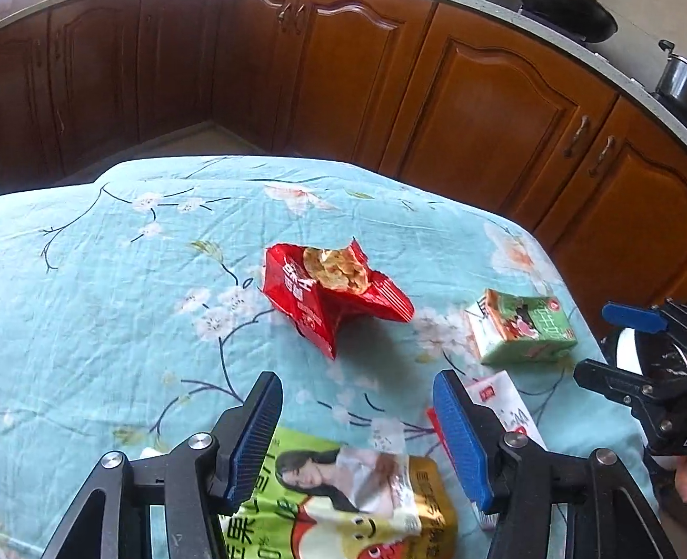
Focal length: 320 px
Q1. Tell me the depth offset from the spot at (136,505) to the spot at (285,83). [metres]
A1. Approx. 0.813 m.

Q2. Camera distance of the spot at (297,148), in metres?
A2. Approx. 0.979 m.

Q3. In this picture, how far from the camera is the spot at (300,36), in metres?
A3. Approx. 0.745 m.

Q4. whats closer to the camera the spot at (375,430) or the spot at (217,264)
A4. The spot at (375,430).

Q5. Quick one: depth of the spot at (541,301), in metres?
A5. Approx. 0.236 m.

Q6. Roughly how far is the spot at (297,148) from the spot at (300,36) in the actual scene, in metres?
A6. Approx. 0.361 m.

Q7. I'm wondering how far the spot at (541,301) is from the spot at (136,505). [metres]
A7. Approx. 0.282 m.

